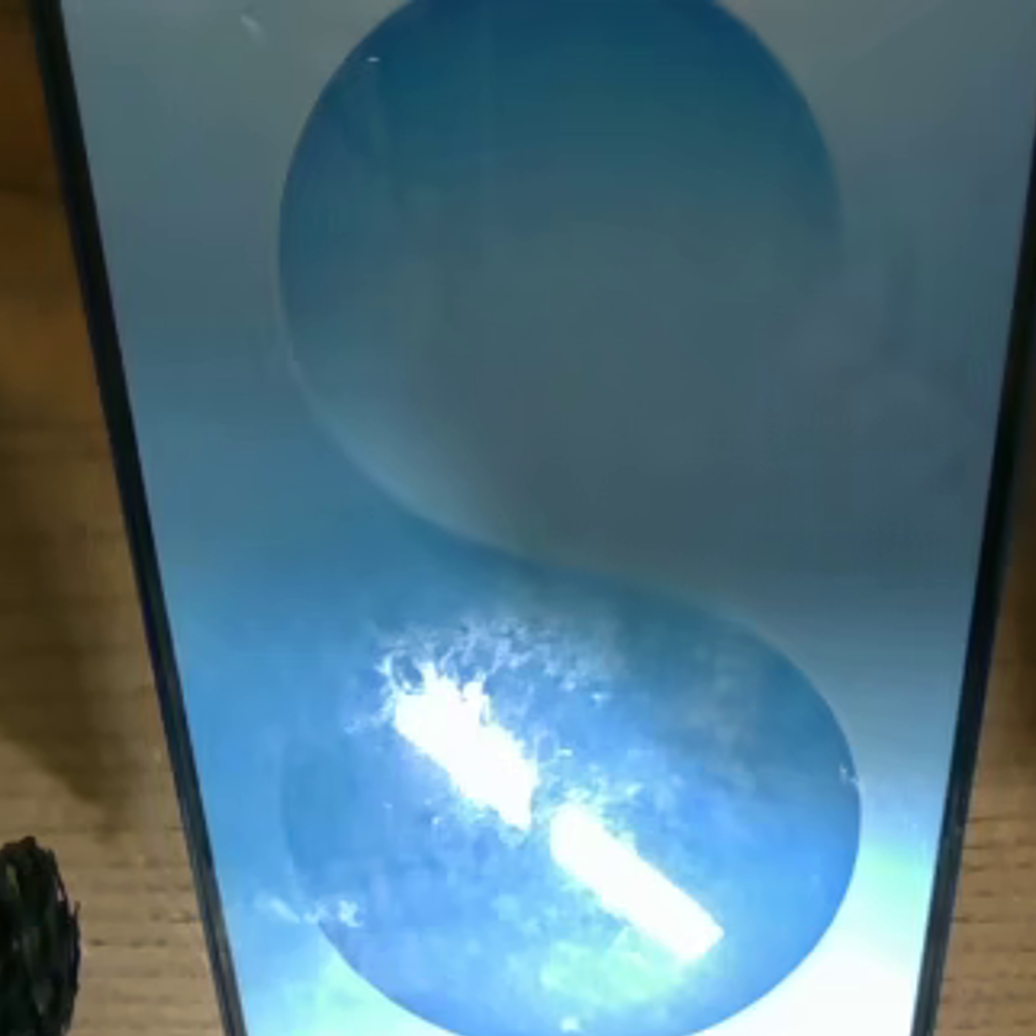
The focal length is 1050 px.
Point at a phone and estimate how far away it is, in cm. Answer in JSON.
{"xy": [561, 271], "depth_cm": 8.0}
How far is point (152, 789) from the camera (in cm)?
10.8
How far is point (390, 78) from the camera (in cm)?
7.5
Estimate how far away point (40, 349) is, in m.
0.09
